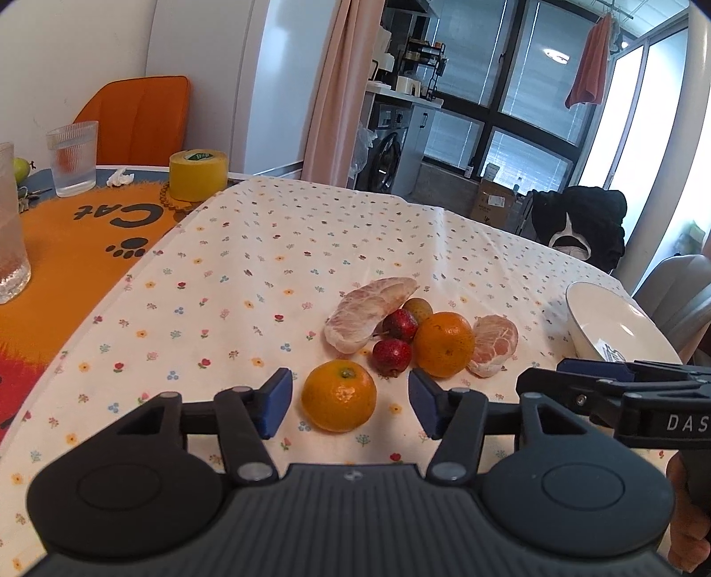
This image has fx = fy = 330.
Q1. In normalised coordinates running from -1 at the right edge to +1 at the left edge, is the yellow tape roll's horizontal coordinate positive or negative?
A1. positive

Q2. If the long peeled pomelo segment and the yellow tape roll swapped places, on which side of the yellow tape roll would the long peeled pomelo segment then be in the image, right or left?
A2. left

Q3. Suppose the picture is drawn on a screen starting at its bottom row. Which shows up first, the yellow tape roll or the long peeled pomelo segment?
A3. the long peeled pomelo segment

